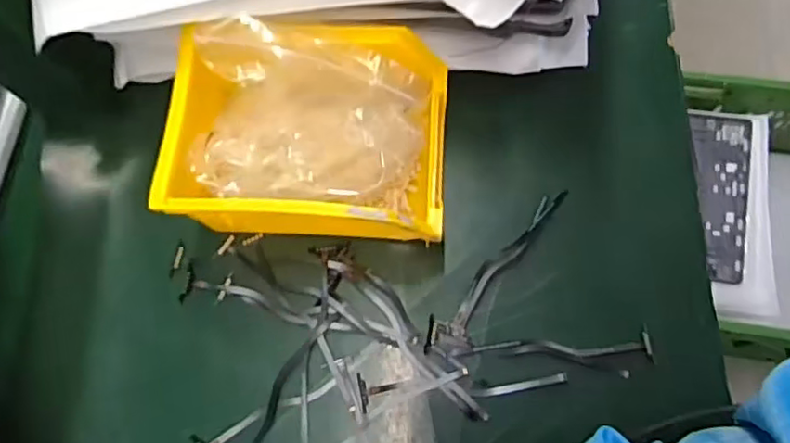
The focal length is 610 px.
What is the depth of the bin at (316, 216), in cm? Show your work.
Opposite edges: (162, 134), (444, 132)
Physical size ≈ 15.2 cm
Size in pixels = sqrt((444 - 162)^2 + (134 - 132)^2) = 282 px
Distance = focal length * physical size / size in pixels = 610 * 15.2 / 282 = 32.9 cm
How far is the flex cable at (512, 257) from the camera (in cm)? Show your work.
Opposite edges: (562, 191), (457, 334)
Physical size ≈ 10.2 cm
Size in pixels = sqrt((562 - 457)^2 + (334 - 191)^2) = 177 px
Distance = focal length * physical size / size in pixels = 610 * 10.2 / 177 = 35.2 cm
